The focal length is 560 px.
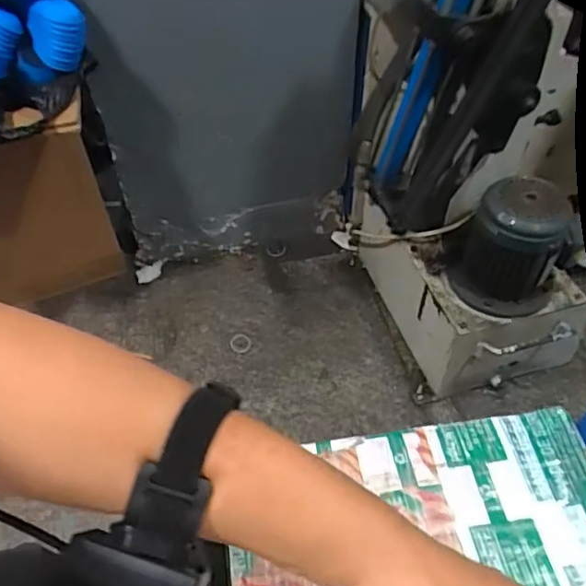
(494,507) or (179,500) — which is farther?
(494,507)

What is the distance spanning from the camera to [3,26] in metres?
1.013

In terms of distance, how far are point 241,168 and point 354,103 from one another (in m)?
0.322

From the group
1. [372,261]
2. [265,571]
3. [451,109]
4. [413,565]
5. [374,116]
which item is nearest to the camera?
[413,565]

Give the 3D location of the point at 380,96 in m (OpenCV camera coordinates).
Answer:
(0.167, -0.378, 1.088)

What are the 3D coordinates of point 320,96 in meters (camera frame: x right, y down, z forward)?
(0.066, -0.475, 1.366)

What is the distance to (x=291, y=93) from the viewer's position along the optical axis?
4.394ft

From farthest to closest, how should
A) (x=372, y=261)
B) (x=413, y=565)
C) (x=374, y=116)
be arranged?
(x=372, y=261) → (x=374, y=116) → (x=413, y=565)

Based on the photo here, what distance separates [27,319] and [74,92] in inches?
34.83

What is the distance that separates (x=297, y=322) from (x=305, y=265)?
175 mm

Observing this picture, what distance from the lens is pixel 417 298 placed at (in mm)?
1271

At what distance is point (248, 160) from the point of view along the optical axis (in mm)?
1441

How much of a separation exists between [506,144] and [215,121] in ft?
2.182

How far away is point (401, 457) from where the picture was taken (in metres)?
0.494

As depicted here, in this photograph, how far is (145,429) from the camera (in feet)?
0.865

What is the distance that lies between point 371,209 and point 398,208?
0.387 metres

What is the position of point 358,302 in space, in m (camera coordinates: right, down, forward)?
(0.174, 0.026, 1.493)

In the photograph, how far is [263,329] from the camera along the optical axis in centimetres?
145.1

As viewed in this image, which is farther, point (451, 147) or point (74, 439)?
point (451, 147)

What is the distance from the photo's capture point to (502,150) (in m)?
1.084

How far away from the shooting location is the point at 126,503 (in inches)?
10.50

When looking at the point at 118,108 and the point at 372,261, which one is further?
the point at 372,261

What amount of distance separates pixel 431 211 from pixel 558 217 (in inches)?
11.01
